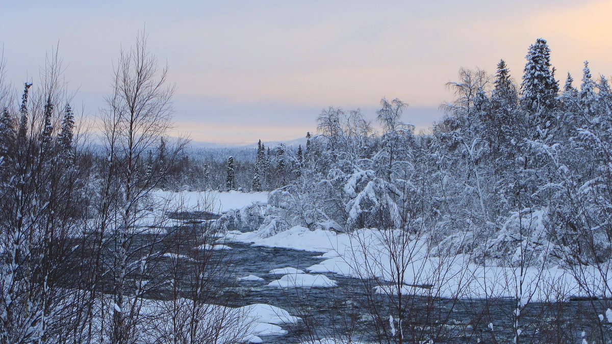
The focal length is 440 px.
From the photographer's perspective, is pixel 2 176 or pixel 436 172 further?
pixel 436 172

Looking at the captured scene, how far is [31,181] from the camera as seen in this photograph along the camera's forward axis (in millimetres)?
9523

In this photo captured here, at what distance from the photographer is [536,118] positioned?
20.8 meters

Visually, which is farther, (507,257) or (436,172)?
(436,172)

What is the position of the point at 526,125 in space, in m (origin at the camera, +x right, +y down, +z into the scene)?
(10.10, -2.15, 20.16)

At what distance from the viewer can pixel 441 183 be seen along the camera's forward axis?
23016mm

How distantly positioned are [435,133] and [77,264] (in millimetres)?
17614

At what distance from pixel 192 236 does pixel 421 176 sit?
15.5m

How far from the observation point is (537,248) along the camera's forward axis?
16.4 metres

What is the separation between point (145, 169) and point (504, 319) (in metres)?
11.0

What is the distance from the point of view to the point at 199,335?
8.55m

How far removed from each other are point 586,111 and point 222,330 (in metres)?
16.7

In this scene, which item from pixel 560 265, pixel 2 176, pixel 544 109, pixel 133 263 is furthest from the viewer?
pixel 544 109

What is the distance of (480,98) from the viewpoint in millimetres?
20781

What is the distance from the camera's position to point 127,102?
13555mm

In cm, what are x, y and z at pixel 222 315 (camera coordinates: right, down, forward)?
(-180, 307, 943)

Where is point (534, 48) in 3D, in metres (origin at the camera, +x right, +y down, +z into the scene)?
(14.65, -7.91, 28.20)

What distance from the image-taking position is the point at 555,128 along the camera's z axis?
20359 millimetres

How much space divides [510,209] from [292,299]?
1318 centimetres

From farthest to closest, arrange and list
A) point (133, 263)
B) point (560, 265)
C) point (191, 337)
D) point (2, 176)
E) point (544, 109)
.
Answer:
point (544, 109) > point (560, 265) > point (133, 263) > point (2, 176) > point (191, 337)

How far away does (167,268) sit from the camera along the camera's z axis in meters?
15.7

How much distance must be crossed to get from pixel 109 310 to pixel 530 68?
27319mm

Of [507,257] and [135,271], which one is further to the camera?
[507,257]
